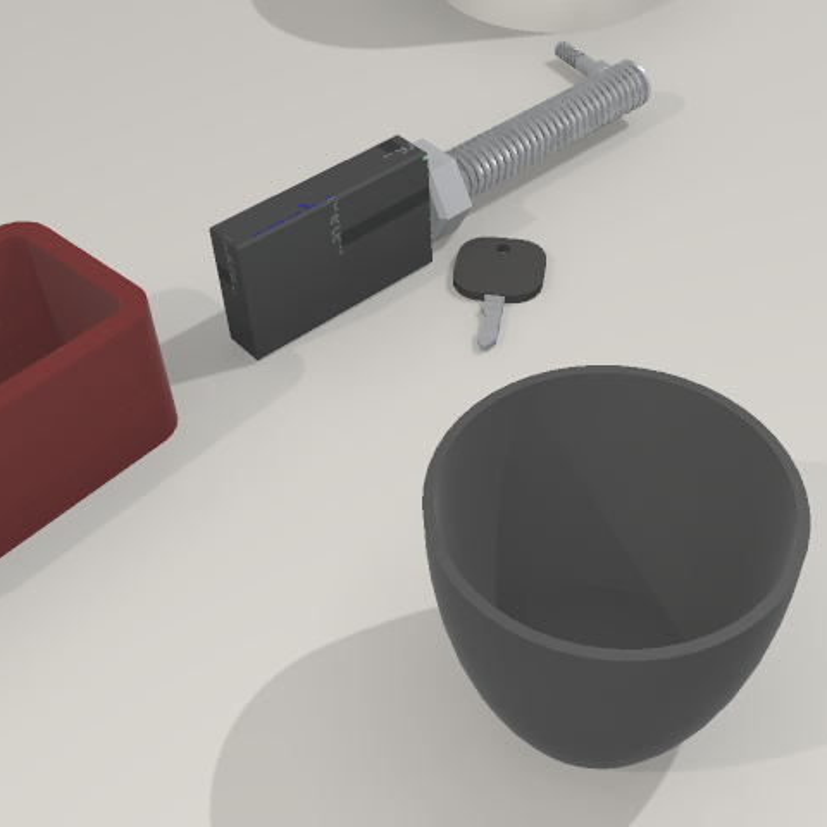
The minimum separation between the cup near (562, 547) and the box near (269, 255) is 9.5 cm.
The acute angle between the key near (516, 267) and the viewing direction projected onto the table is 13°.
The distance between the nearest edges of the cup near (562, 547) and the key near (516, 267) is 7.6 cm.
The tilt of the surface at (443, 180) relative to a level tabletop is 60°.
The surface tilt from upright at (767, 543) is 6°.
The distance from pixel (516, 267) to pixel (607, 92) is 7.6 cm.
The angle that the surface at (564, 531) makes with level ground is 71°.
